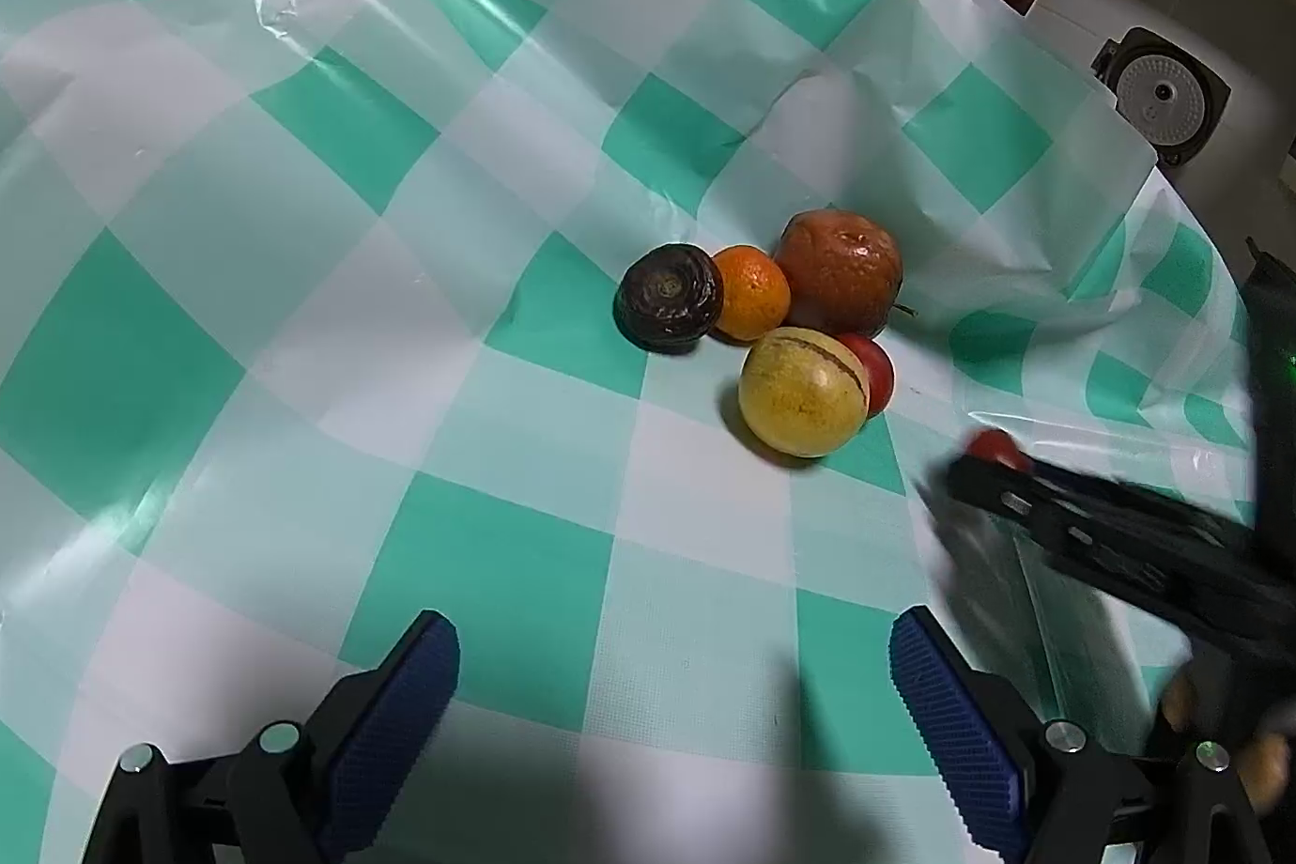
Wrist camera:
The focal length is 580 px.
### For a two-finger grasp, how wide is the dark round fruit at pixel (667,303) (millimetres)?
About 40 millimetres, judging by the image.

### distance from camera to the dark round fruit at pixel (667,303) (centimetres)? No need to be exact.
About 21 centimetres from the camera.

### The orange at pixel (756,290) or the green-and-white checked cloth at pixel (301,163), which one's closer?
The green-and-white checked cloth is the nearer one.

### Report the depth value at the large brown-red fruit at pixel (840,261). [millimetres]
Roughly 229 millimetres from the viewpoint.

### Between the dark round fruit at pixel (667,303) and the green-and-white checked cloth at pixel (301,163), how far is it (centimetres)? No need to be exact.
That's roughly 14 centimetres.

